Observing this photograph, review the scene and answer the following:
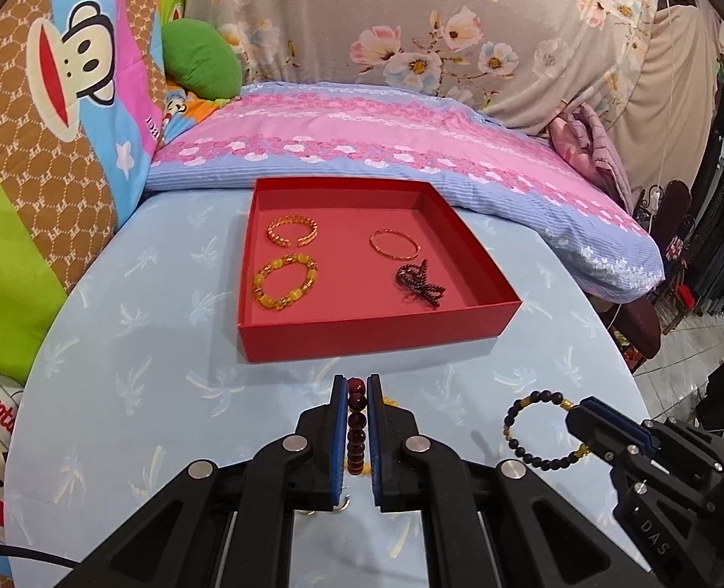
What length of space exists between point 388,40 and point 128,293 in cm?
112.5

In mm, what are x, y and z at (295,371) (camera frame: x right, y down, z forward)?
(-53, 61, 236)

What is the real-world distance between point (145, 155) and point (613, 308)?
4.133 feet

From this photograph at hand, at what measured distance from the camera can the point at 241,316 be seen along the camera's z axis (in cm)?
20.7

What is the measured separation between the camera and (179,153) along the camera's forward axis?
1.439ft

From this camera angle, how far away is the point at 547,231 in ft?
1.57

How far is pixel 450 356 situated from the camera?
266mm

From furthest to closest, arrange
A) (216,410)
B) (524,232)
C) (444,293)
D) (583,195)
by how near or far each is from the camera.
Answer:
(583,195), (524,232), (444,293), (216,410)

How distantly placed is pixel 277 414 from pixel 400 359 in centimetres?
11.2

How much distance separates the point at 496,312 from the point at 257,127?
0.58 metres

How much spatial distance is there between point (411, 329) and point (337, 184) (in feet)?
0.78

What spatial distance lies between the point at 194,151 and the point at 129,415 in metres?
0.46

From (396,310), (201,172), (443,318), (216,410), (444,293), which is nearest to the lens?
(216,410)

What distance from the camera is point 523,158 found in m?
0.74

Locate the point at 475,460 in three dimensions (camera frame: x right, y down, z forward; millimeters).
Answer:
(87, 125, 199)

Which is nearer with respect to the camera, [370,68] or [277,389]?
[277,389]

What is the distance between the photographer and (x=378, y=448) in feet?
0.24

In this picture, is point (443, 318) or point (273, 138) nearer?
point (443, 318)

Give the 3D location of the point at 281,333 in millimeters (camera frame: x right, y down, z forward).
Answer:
(-57, 27, 211)

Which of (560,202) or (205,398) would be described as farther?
(560,202)

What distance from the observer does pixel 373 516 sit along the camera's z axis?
0.540ft

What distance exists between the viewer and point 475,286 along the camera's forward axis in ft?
1.06

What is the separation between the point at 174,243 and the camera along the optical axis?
326 mm
